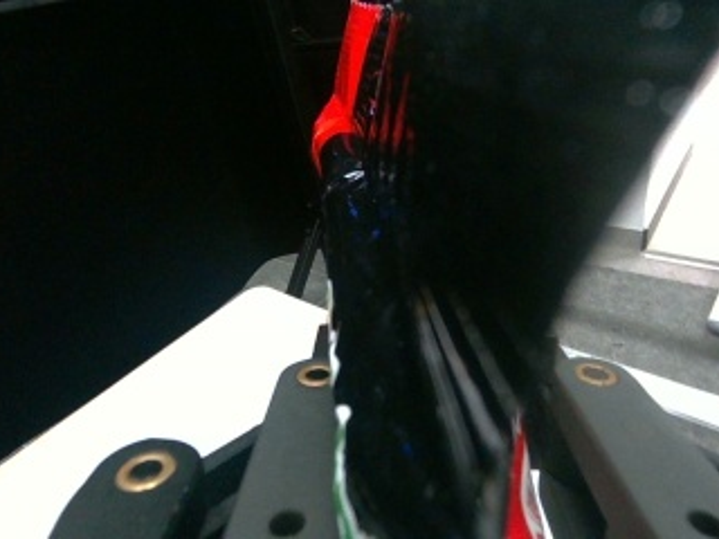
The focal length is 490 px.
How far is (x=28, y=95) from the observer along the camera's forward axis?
2.989ft

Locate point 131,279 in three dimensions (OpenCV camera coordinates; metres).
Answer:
(-0.525, 0.023, 1.152)

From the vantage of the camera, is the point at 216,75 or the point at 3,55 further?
the point at 216,75

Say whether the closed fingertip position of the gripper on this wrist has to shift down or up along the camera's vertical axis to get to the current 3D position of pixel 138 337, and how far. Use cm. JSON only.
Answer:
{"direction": "down", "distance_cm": 15.9}

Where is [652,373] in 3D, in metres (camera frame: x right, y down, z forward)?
(0.684, 0.244, 1.100)

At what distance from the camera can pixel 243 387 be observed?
18.45 inches

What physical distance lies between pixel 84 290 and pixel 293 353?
2.547 feet

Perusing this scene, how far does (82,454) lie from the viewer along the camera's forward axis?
43.9 centimetres

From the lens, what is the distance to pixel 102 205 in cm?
106.0

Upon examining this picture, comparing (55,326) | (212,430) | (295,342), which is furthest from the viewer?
(55,326)

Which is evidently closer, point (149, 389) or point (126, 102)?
point (149, 389)

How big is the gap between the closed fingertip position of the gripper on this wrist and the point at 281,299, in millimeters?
477

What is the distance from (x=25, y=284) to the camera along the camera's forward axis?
0.98m

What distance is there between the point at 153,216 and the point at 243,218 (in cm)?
26.4

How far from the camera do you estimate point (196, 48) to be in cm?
114.6

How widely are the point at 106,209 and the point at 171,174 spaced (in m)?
0.17

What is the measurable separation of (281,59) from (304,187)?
1.214ft

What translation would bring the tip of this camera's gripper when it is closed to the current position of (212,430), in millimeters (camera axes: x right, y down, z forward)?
(-142, 134, 321)

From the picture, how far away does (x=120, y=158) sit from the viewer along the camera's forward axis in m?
1.07

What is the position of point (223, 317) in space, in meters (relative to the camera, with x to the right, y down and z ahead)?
(-0.155, 0.055, 0.568)

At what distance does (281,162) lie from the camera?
1.42 metres

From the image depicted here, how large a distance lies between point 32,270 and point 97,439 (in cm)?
68.5

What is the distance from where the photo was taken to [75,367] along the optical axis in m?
1.09

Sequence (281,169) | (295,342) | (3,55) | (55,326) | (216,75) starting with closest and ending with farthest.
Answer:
(295,342) < (3,55) < (55,326) < (216,75) < (281,169)

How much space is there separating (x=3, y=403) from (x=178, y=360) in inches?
28.36

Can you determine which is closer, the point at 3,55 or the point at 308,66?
the point at 3,55

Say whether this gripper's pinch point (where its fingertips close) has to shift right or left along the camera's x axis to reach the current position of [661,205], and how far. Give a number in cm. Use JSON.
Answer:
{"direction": "right", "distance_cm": 99.1}
